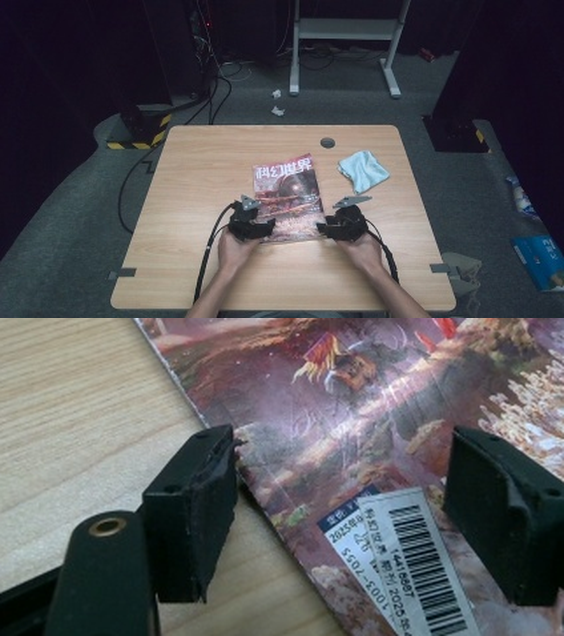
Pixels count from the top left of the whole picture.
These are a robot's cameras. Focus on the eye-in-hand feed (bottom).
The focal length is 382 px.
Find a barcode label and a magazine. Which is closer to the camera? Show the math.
Barcode label: pixel (410, 559), depth ≈ 8.8 cm
Magazine: pixel (389, 353), depth ≈ 11.8 cm
Comparison: 8.8 < 11.8
Answer: barcode label
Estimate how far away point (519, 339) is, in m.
0.129
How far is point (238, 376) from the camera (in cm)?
10.7
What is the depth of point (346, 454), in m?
0.099
